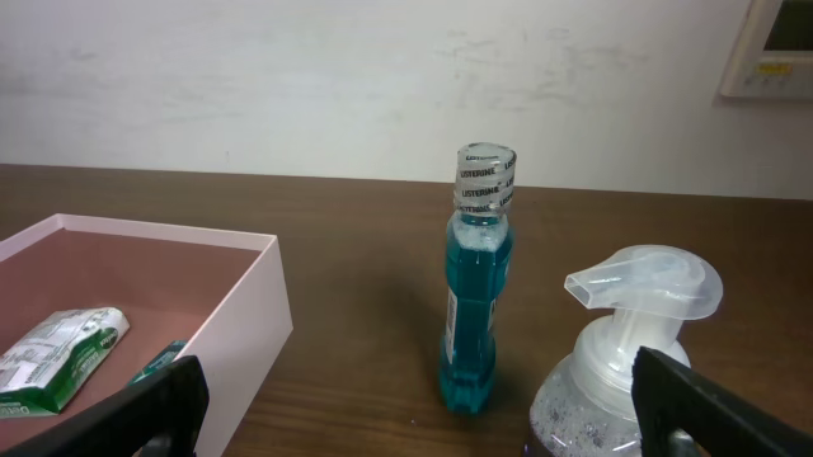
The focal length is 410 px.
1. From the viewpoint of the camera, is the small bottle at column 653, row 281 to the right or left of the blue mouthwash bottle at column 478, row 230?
right
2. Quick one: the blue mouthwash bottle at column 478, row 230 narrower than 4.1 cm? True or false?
True
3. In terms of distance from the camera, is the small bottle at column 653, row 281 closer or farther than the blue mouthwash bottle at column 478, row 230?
closer
